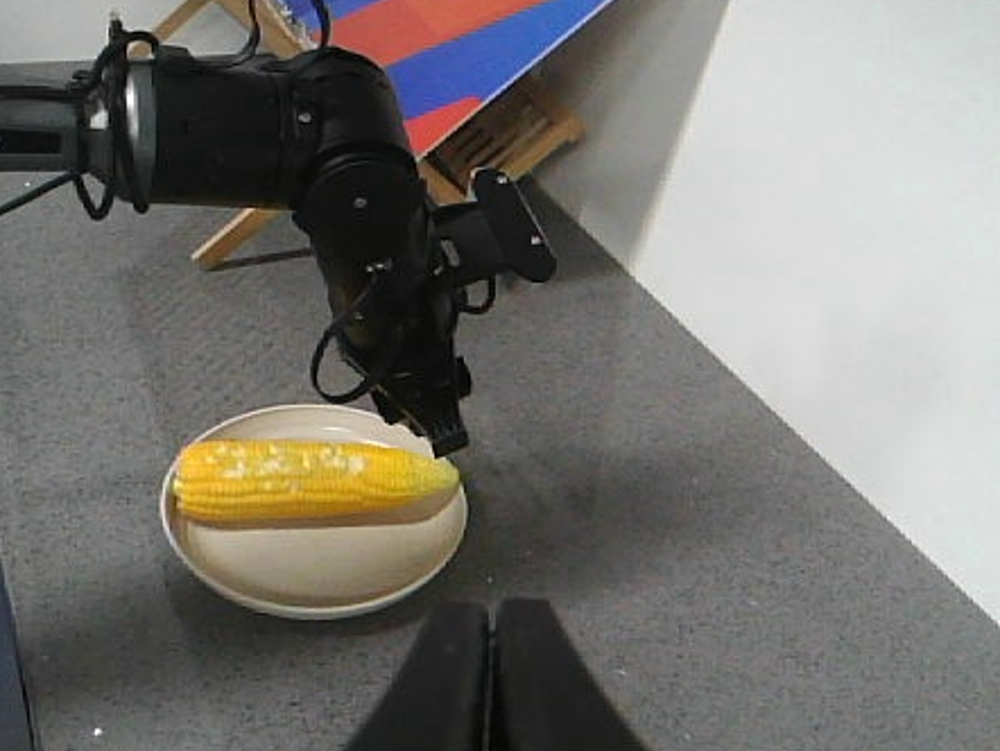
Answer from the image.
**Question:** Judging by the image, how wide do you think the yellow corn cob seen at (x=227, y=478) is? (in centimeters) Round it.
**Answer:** 5 cm

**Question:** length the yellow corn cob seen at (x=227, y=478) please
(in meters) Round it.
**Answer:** 0.18 m

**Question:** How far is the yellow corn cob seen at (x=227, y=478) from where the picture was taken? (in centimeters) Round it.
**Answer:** 69 cm

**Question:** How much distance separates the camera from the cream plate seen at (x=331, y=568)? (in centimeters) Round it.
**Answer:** 69 cm

